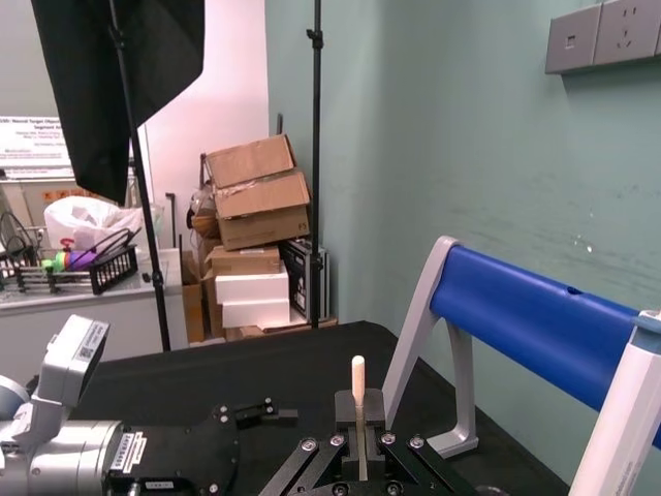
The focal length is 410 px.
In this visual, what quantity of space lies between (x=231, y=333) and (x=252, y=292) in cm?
23.5

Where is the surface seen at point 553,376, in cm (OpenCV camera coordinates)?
(15.7, 8.8, 29.1)

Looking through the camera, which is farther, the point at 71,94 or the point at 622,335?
the point at 71,94

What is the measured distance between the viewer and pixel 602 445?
226 millimetres

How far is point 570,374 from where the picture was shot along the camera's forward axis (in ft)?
0.918

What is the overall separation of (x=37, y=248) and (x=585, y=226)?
1498 mm

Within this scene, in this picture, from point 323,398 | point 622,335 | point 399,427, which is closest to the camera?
point 622,335

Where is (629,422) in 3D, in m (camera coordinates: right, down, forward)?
(0.160, 0.091, 0.219)

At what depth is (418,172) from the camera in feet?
3.701

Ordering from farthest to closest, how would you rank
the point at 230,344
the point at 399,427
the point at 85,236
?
the point at 85,236, the point at 230,344, the point at 399,427

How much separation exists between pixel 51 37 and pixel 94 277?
570 mm

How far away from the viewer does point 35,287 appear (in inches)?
44.02

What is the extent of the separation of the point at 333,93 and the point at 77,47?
2.996ft

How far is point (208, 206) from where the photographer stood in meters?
2.042

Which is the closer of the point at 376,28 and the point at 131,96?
the point at 131,96

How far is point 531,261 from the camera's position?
80.4 centimetres

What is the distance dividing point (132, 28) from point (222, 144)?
4.973 feet

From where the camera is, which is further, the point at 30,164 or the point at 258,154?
the point at 30,164

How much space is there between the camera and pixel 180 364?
2.199 ft

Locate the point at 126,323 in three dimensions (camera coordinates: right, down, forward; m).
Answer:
(-0.594, 0.198, 1.155)

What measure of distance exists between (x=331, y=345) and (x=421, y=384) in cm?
18.3

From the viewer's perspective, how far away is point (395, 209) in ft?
4.128

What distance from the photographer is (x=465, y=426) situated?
19.68 inches
